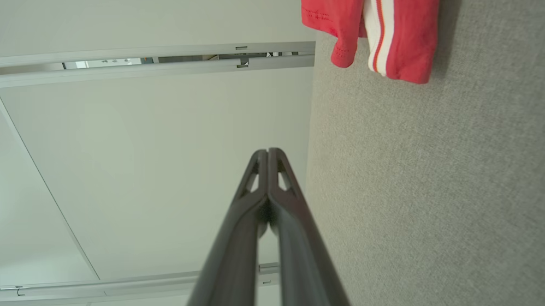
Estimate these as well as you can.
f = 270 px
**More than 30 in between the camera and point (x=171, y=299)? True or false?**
true

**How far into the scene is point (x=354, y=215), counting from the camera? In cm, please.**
32.6 cm

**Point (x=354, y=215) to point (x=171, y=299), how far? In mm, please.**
1185 mm

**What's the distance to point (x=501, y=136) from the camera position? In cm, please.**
14.4 cm

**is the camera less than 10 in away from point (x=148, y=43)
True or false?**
false

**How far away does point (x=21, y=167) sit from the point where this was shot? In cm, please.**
82.6 cm

